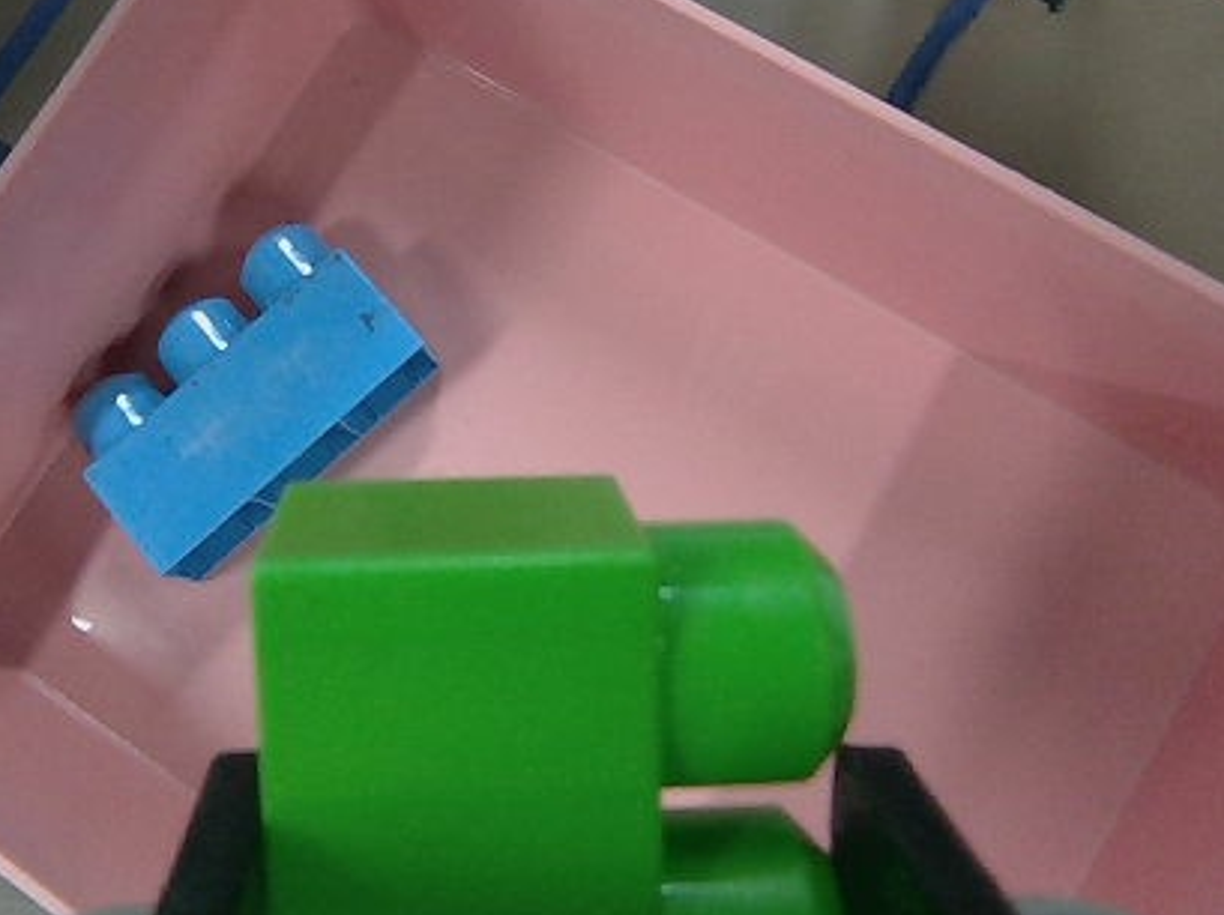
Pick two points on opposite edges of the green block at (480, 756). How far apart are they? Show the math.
Physical size ≈ 5.5 cm
Opposite edges: (264, 756), (824, 756)
Apparent size = 824 − 264 = 560 px
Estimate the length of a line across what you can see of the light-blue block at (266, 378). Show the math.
Physical size ≈ 9.4 cm
Opposite edges: (115, 512), (373, 284)
Apparent size = √((373 − 115)² + (512 − 284)²) = 344 px
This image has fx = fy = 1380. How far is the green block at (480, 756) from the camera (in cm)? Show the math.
Distance from the camera = focal length × physical size ÷ apparent size = 1380 × 5.5 ÷ 560 = 13.6 cm
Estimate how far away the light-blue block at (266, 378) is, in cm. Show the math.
Distance from the camera = focal length × physical size ÷ apparent size = 1380 × 9.4 ÷ 344 = 37.7 cm
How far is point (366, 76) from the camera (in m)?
0.430
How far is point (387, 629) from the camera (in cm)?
12.7
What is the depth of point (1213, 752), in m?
0.340
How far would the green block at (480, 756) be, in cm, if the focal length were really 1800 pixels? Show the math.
Distance from the camera = focal length × physical size ÷ apparent size = 1800 × 5.5 ÷ 560 = 17.7 cm
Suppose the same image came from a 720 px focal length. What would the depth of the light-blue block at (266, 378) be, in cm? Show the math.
Distance from the camera = focal length × physical size ÷ apparent size = 720 × 9.4 ÷ 344 = 19.7 cm
